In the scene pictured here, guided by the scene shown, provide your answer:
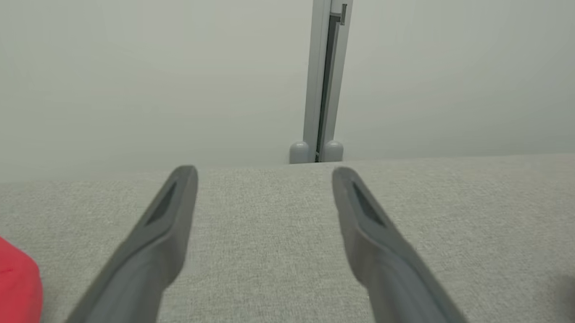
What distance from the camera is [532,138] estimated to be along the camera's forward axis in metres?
0.778

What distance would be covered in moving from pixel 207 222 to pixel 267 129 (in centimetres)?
40.0

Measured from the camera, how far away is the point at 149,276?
71 mm

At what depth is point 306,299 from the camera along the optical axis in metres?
0.232

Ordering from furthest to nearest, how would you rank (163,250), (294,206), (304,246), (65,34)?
(65,34) → (294,206) → (304,246) → (163,250)

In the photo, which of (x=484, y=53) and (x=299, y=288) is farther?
(x=484, y=53)

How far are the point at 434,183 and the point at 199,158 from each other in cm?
45.5

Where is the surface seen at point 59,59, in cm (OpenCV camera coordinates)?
(-37.7, -16.8, 56.2)

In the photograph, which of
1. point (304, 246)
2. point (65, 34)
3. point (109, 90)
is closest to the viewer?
point (304, 246)

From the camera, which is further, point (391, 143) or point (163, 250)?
point (391, 143)

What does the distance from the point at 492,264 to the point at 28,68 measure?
689 mm

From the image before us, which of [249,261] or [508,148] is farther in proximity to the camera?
[508,148]

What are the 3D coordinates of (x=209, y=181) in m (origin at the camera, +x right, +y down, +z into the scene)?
(-0.082, 0.021, 0.371)

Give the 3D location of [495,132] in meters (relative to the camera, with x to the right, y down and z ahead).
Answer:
(0.436, -0.062, 0.755)

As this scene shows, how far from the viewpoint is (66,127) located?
62.1 cm

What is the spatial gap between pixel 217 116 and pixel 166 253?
59.3 cm

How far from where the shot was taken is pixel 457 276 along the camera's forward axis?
0.253 metres

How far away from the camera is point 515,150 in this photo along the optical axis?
0.788 meters

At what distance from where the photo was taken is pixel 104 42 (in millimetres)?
560

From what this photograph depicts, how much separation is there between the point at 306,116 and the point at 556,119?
0.543 metres

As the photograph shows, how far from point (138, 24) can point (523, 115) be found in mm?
762

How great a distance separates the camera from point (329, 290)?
0.239 metres

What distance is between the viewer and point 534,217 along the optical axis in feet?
1.038
